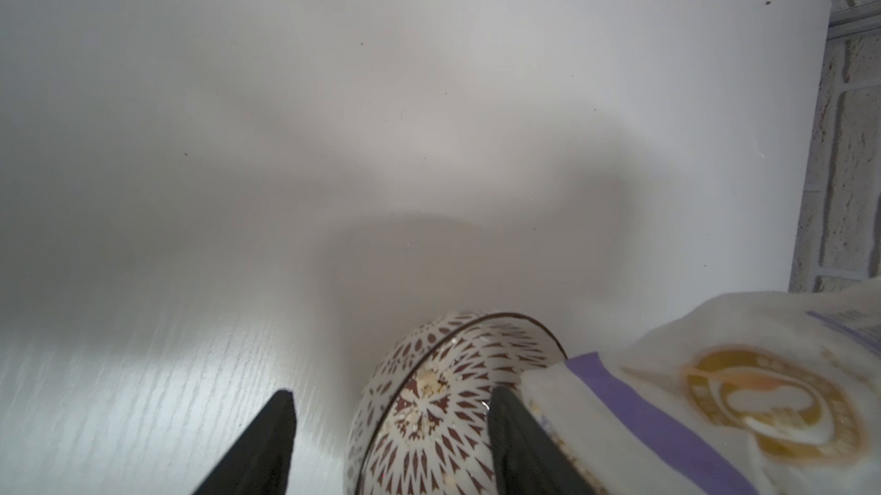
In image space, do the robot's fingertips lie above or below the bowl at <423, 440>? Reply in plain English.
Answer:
The robot's fingertips appear above the bowl at <423, 440> in the image.
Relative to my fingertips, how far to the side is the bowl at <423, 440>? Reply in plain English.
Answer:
The lateral move that lines the hand up with the bowl at <423, 440> is 1.2 centimeters right.
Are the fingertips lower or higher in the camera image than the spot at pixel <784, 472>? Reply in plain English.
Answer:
The fingertips are higher in the camera image.
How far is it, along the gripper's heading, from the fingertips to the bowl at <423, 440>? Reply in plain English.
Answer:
The axial distance from the jaws to the bowl at <423, 440> is 3.3 centimeters.
